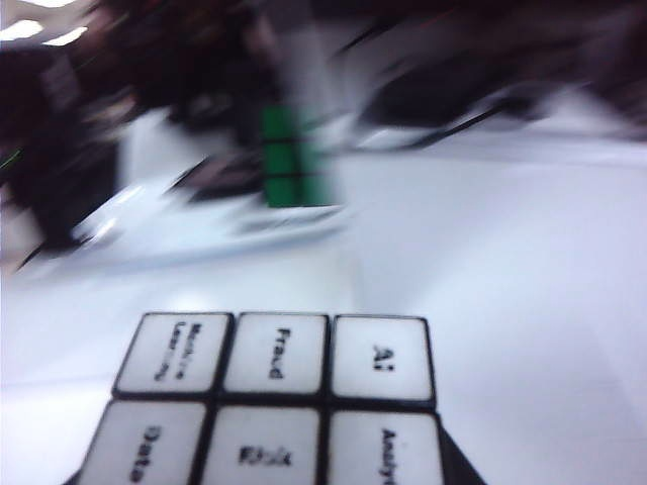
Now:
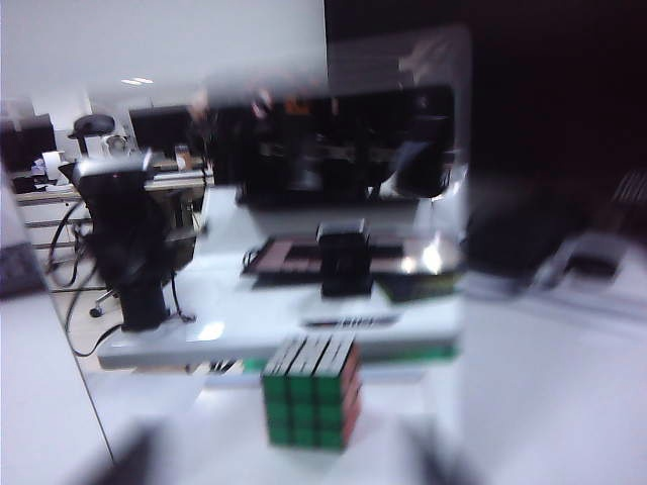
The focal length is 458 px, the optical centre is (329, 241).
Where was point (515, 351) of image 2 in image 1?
[428, 198]
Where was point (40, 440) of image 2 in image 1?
out of view
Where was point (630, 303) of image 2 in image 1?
[557, 135]
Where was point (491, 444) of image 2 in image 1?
[396, 289]
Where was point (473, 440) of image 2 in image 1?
[375, 288]
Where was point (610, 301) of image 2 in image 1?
[535, 136]
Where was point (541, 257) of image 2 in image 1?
[460, 102]
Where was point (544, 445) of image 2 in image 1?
[455, 282]
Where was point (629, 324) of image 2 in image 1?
[555, 154]
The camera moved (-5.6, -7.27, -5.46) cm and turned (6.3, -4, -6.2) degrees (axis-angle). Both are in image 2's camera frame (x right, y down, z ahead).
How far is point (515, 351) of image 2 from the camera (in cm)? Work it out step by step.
In image 1: (428, 198)
Lens distortion: small
Corrected for the turn = (428, 198) rotated by (-6.3, 4, 6.2) degrees = (463, 261)
Shift in y = 261 - 351 = -90 px
Pixels from centre = 261 - 241 = 20 px
Depth = (focal length * move down - pixels from centre * move ahead) / shift = (458 * (-7.27) - 20 * (-5.46)) / (-90) = (-3329.66 - (-109.2)) / (-90) = -3220.46 / (-90) = 35.8 cm
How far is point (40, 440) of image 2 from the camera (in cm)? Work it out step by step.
In image 1: out of view, so can't triangulate
Estimated depth ≈ 34.1 cm
